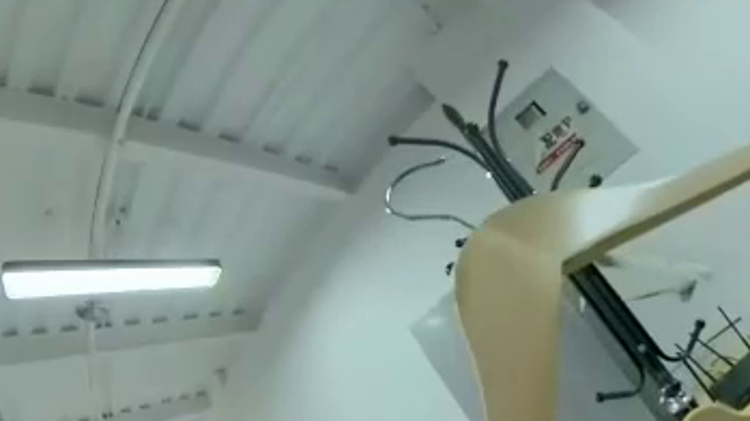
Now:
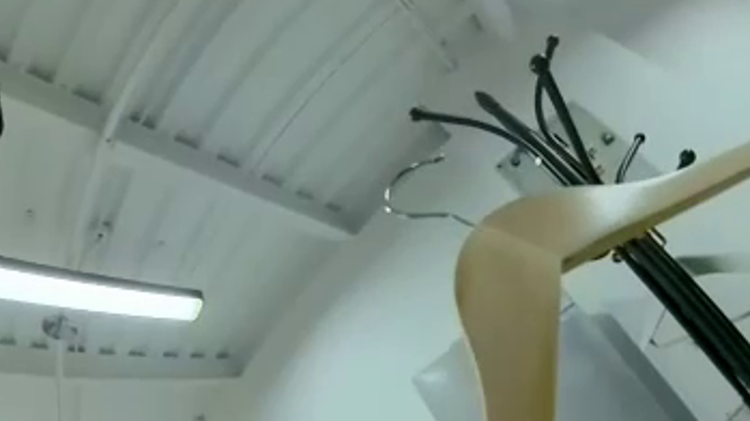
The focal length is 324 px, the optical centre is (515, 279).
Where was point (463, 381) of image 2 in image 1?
[448, 331]
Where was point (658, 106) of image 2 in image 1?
[639, 77]
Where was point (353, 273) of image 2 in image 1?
[354, 231]
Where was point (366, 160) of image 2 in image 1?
[359, 123]
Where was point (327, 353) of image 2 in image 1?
[335, 304]
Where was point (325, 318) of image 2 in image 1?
[331, 273]
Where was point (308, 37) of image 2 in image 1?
[294, 17]
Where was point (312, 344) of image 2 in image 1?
[320, 297]
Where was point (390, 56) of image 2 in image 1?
[375, 25]
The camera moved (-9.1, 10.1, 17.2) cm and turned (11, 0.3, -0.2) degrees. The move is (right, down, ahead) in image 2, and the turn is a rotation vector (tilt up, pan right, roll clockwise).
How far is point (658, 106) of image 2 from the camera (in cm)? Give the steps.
In image 1: (639, 77)
Lens distortion: too large to triangulate
Depth ≈ 123.4 cm
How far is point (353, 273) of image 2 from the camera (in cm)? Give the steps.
In image 1: (354, 231)
Lens distortion: too large to triangulate
Depth ≈ 190.0 cm
